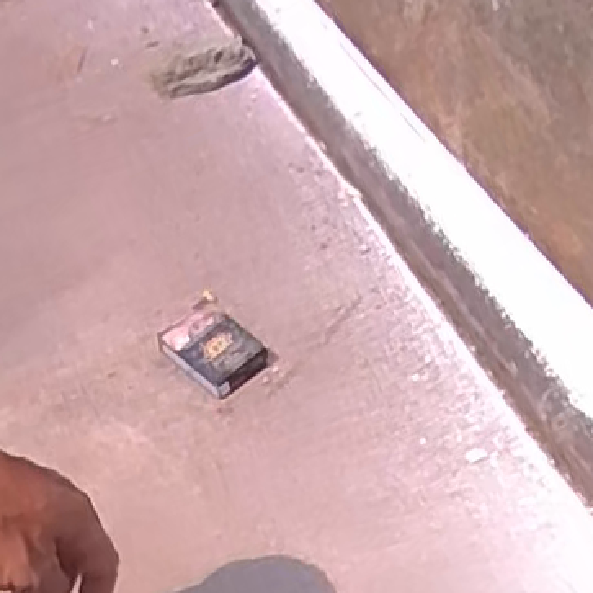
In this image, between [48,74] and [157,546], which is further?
[48,74]

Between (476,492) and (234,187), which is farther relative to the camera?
(234,187)

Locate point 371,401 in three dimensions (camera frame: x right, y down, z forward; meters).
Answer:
(0.065, 0.092, 0.825)

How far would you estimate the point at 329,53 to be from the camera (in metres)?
1.045

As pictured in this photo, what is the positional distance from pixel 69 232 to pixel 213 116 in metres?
0.242

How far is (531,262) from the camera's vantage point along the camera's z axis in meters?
0.836

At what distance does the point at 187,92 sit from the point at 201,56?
0.048 m

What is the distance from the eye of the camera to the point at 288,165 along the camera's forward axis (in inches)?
41.66

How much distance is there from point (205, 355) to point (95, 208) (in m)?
0.278

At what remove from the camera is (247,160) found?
41.97 inches

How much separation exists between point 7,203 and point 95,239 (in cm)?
12.8

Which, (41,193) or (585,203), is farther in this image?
(41,193)

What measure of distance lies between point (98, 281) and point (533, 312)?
1.346 feet

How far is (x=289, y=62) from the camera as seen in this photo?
3.677ft

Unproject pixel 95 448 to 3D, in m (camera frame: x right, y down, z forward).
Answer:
(-0.172, 0.130, 0.789)

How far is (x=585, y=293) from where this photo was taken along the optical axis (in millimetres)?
816

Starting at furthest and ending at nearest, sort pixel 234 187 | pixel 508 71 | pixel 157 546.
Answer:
1. pixel 234 187
2. pixel 508 71
3. pixel 157 546

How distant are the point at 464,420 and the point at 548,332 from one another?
10.0 cm

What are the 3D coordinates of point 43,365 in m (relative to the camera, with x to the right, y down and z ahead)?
(-0.235, 0.063, 0.854)

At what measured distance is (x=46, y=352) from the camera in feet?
2.832

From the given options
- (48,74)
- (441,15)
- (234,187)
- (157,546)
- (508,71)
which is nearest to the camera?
(157,546)

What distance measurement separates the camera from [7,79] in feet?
3.835

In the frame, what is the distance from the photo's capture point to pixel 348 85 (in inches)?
40.04
